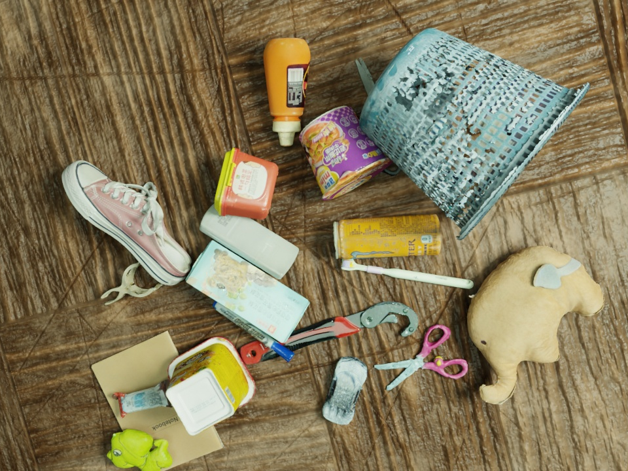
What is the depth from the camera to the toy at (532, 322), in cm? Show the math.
Edges: (480, 395), (595, 281)
Physical span across the line of sight ≈ 22.3 cm
Span in the image = √((595 - 480)² + (395 - 281)²) = 162 px
Focal length ≈ 600 px
Distance = focal length · physical span / span in the image = 600 · 22.3 / 162 = 82.6 cm
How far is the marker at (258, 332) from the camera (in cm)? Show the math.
Edges: (213, 305), (292, 357)
Physical span across the line of sight ≈ 14.4 cm
Span in the image = √((292 - 213)² + (357 - 305)²) = 95 px
Distance = focal length · physical span / span in the image = 600 · 14.4 / 95 = 90.9 cm
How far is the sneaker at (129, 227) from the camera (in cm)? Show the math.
Edges: (67, 165), (189, 271)
Physical span across the line of sight ≈ 23.9 cm
Span in the image = √((189 - 67)² + (271 - 165)²) = 162 px
Distance = focal length · physical span / span in the image = 600 · 23.9 / 162 = 88.5 cm
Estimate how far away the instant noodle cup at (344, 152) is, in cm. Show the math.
Edges: (319, 115), (360, 185)
Physical span across the line of sight ≈ 11.2 cm
Span in the image = √((360 - 319)² + (185 - 115)²) = 81 px
Distance = focal length · physical span / span in the image = 600 · 11.2 / 81 = 83.0 cm
